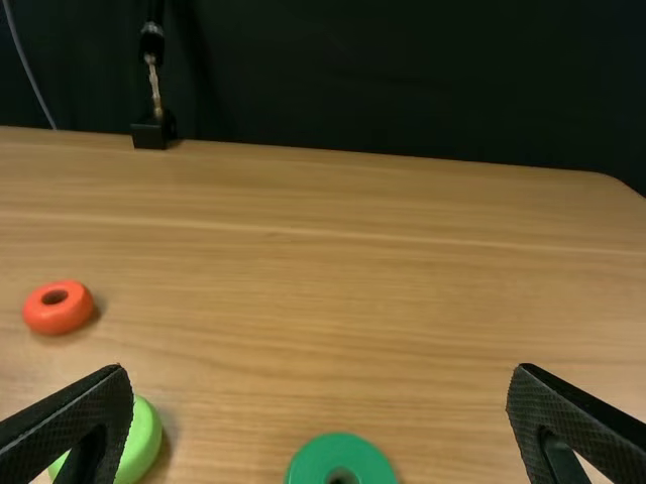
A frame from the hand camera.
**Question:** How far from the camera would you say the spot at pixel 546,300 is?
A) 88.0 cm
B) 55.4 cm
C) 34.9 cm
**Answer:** C) 34.9 cm

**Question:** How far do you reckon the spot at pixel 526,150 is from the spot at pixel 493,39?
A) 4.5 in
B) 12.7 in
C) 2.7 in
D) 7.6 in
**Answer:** D) 7.6 in

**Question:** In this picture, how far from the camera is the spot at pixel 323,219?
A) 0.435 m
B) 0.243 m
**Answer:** A) 0.435 m

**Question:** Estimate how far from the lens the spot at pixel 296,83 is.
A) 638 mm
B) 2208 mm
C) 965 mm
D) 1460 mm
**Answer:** A) 638 mm

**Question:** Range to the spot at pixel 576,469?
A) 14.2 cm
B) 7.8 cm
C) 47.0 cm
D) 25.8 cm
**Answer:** B) 7.8 cm

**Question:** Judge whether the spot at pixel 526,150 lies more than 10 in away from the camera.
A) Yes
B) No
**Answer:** A) Yes

